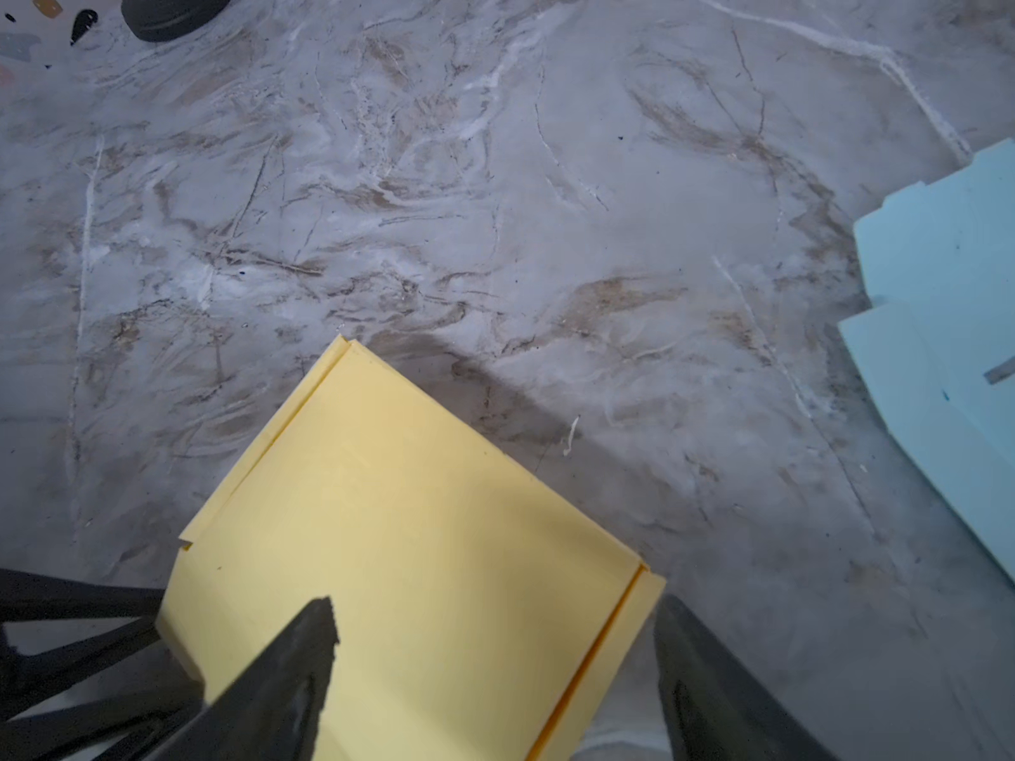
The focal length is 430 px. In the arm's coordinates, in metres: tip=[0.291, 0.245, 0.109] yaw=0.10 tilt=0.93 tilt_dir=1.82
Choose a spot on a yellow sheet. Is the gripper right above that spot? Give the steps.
Yellow sheet: pixel (370, 505)
Where the gripper would land: (519, 611)
Gap right in the image ≈ -0.054 m
Gap up in the image ≈ 0.034 m
Image right, in the arm's axes = (cos(yaw), sin(yaw)) = (cos(0.10), sin(0.10)) = (0.995, 0.100)
Image up, in the arm's axes = (-sin(yaw), cos(yaw)) = (-0.100, 0.995)
Move = gap right × image right + gap up × image up = -0.054 × (0.995, 0.100) + 0.034 × (-0.100, 0.995) = (-0.057, 0.028) m
Target = tip + move = (0.291, 0.245) + (-0.057, 0.028) = (0.234, 0.273) m
Distance to move = √((-0.057)² + 0.028²) = 0.064 m
Lined up (within 0.02 m)? 0.064 ≥ 0.02, so no
